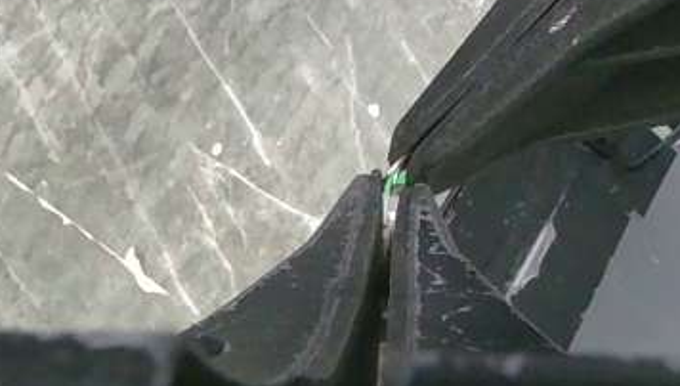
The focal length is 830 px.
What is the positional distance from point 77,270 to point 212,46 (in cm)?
15.7

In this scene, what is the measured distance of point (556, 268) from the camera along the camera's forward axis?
21.46 inches

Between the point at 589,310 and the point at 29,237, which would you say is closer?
the point at 29,237

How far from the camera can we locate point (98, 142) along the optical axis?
1.603ft

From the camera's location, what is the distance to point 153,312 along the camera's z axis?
1.550 feet

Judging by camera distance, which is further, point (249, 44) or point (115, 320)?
point (249, 44)

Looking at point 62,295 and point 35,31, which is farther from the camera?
point 35,31

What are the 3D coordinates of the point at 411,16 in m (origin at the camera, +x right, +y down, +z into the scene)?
(0.051, -0.125, 0.573)

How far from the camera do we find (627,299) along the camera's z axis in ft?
1.822

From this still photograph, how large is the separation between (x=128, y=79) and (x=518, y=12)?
0.399 metres

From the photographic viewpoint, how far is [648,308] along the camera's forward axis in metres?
0.558

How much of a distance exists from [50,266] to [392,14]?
272 millimetres

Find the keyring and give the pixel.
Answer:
(390, 180)

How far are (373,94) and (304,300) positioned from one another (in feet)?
1.516

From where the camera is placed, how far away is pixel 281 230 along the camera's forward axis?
505 mm

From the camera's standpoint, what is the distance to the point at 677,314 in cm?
56.4

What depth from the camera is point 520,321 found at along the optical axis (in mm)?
85

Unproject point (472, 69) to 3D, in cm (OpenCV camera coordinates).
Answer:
(2.3, -2.2, 14.3)
